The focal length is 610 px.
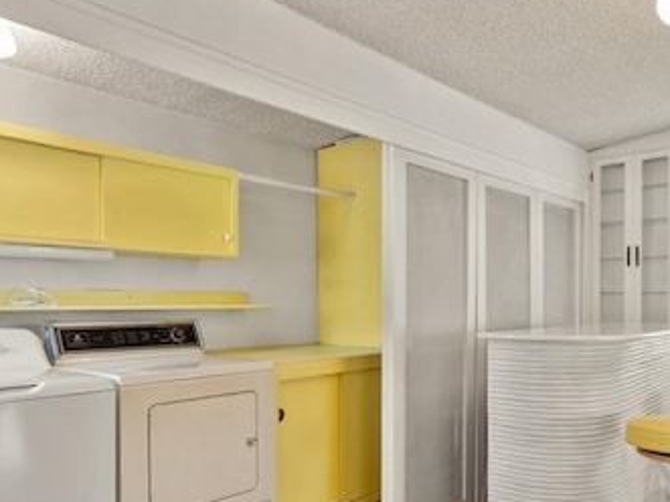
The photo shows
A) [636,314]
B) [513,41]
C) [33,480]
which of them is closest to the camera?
[33,480]

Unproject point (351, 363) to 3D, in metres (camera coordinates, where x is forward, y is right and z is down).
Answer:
(3.22, 0.09, 0.61)

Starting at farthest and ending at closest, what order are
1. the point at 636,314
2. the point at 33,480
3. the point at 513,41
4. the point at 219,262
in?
the point at 636,314 > the point at 219,262 > the point at 513,41 > the point at 33,480

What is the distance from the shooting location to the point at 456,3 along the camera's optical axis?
8.28 feet

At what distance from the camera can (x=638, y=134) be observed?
14.1 feet

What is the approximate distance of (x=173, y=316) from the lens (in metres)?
3.18

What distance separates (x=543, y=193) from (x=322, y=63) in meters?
2.10

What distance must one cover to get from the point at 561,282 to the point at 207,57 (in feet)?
10.3

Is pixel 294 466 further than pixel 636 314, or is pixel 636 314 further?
pixel 636 314

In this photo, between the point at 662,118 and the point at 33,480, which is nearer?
the point at 33,480

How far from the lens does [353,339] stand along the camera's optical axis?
11.8 feet

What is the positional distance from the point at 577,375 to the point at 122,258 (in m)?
2.16

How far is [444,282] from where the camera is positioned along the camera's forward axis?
3258 mm

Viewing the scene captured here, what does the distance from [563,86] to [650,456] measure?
6.86ft

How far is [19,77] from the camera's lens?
9.07ft

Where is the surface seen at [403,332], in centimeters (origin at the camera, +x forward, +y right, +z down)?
(297, 35, 41)

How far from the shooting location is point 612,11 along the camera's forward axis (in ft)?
8.58

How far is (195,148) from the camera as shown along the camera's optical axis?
3332 millimetres

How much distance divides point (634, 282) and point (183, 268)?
318 centimetres

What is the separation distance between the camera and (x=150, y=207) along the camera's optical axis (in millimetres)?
2860

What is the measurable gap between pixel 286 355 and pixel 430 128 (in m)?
1.38

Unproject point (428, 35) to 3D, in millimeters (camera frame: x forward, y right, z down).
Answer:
(2774, 422, -944)

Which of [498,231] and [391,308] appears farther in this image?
[498,231]
